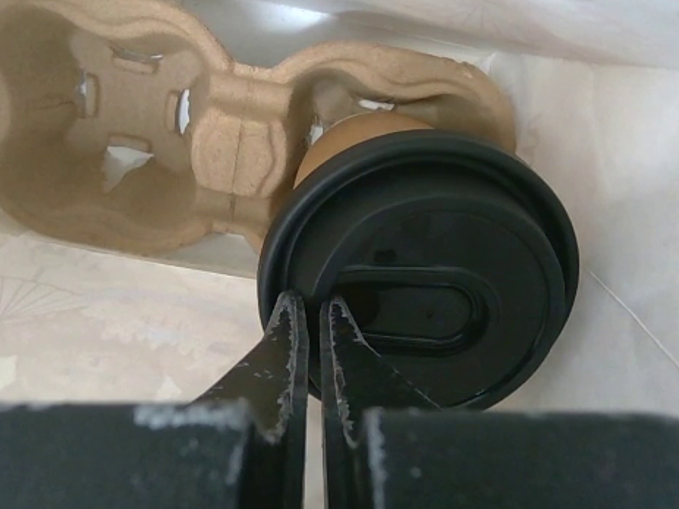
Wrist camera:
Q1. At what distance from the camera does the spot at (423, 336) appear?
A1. About 15 cm from the camera.

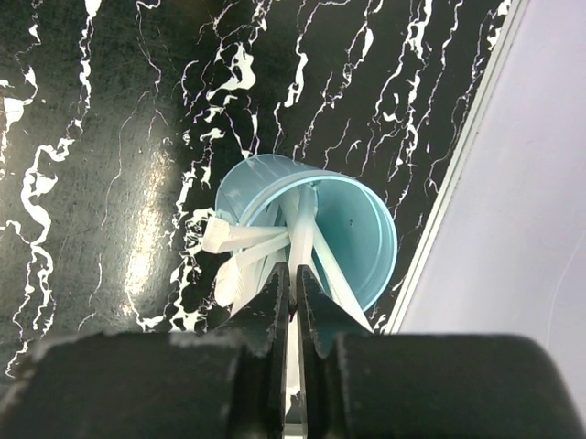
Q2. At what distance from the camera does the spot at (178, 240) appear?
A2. About 35 cm from the camera.

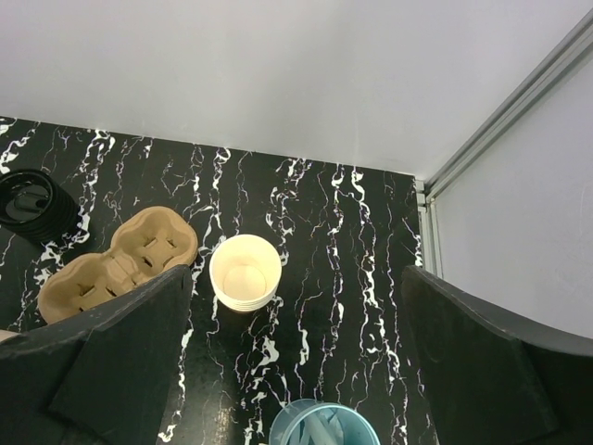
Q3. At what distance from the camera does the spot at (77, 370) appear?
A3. About 7 cm from the camera.

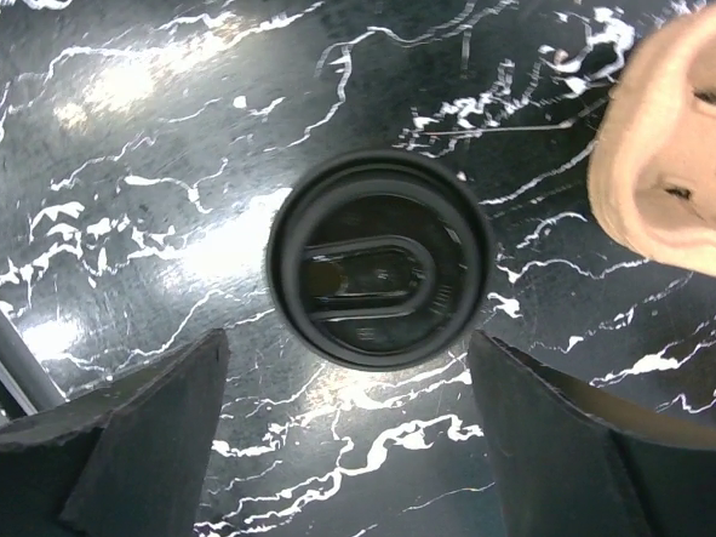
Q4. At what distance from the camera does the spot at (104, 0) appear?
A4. About 24 cm from the camera.

